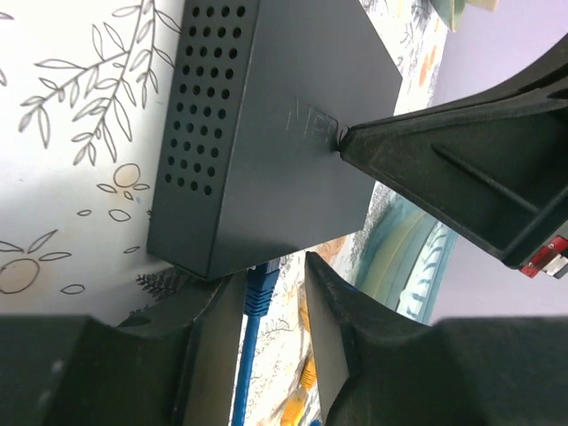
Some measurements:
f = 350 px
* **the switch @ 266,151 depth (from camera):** 10.2 centimetres
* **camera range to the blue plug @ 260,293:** 14.5 centimetres
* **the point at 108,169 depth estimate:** 8.7 centimetres
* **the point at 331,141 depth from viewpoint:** 14.2 centimetres
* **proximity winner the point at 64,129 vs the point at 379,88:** The point at 64,129
